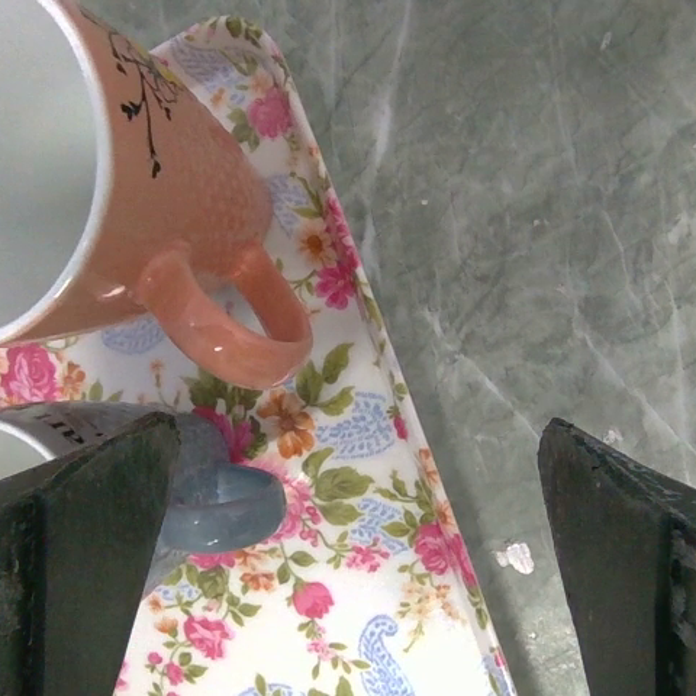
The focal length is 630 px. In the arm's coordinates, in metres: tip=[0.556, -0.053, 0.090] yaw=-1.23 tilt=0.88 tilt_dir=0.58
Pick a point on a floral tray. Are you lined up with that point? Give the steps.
Floral tray: at (341, 612)
Spot straight below the gripper: (408, 400)
Offset right in the image ≈ -0.029 m
Offset up in the image ≈ -0.081 m
Image right, in the arm's axes = (cos(yaw), sin(yaw)) = (cos(-1.23), sin(-1.23)) = (0.334, -0.942)
Image up, in the arm's axes = (-sin(yaw), cos(yaw)) = (0.942, 0.334)
Move = offset right × image right + offset up × image up = -0.029 × (0.334, -0.942) + (-0.081) × (0.942, 0.334) = (-0.086, 0.000) m
Target = tip + move = (0.556, -0.053) + (-0.086, 0.000) = (0.470, -0.053) m
Distance to move = √((-0.086)² + 0.000²) = 0.086 m
Lined up (within 0.02 m)? 0.086 ≥ 0.02, so no
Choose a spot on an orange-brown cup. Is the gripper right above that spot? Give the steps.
Orange-brown cup: at (41, 196)
Spot straight below the gripper: (408, 400)
Offset right in the image ≈ -0.096 m
Offset up in the image ≈ 0.061 m
Image right, in the arm's axes = (cos(yaw), sin(yaw)) = (cos(-1.23), sin(-1.23)) = (0.334, -0.942)
Image up, in the arm's axes = (-sin(yaw), cos(yaw)) = (0.942, 0.334)
Move = offset right × image right + offset up × image up = -0.096 × (0.334, -0.942) + 0.061 × (0.942, 0.334) = (0.025, 0.111) m
Target = tip + move = (0.556, -0.053) + (0.025, 0.111) = (0.581, 0.058) m
Distance to move = √(0.025² + 0.111²) = 0.114 m
Lined up (within 0.02 m)? 0.114 ≥ 0.02, so no
